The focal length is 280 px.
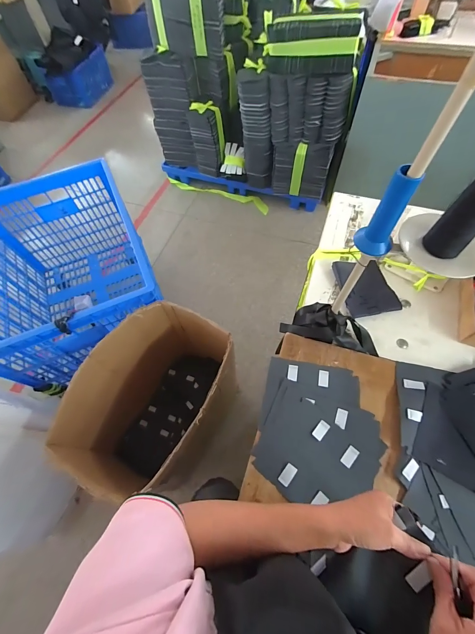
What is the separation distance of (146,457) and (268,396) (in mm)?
994

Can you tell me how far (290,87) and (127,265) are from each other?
1399 mm

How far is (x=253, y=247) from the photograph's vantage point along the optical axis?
82.91 inches

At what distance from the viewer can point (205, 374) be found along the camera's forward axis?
128.8cm

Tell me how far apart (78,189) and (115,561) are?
1.671 metres

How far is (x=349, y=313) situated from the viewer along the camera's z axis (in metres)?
0.703

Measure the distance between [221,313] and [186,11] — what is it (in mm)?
1791

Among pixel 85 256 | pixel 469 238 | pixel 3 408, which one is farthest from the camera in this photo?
pixel 85 256

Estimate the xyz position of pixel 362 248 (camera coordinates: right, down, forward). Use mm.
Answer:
(204, -111, 451)

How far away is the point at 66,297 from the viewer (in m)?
1.737

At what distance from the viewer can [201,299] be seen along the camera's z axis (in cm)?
178.3

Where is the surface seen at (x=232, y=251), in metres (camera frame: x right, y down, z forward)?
(-0.036, -0.492, 2.070)

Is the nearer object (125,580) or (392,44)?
(125,580)

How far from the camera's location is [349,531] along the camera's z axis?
30.4 centimetres

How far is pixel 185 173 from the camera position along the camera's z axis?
7.761ft

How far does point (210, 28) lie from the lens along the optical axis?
1.604m

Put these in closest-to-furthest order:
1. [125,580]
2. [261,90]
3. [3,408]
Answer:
[125,580], [3,408], [261,90]

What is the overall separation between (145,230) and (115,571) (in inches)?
85.95

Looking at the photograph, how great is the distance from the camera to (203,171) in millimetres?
2290

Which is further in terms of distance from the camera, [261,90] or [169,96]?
[169,96]

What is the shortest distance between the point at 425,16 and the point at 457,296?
209.3 cm

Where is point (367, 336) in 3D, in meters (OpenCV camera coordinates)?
(0.303, 0.045, 0.642)

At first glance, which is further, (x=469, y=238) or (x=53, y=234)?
(x=53, y=234)
